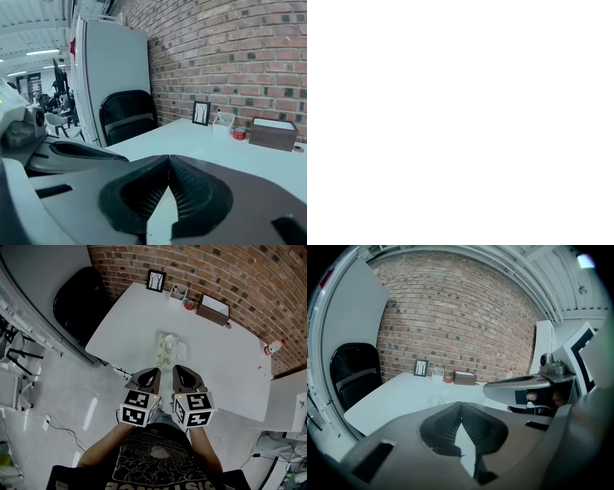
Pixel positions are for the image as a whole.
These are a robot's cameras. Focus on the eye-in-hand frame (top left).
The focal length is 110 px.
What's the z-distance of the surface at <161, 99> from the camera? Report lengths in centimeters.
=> 96.4 centimeters
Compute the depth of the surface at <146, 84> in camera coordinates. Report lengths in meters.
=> 0.897 meters
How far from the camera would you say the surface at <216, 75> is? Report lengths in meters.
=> 0.512 meters
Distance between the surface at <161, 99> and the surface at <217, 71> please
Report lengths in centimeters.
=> 55.0 centimeters
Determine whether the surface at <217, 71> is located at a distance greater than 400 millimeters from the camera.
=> yes
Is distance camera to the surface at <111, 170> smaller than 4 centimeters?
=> no
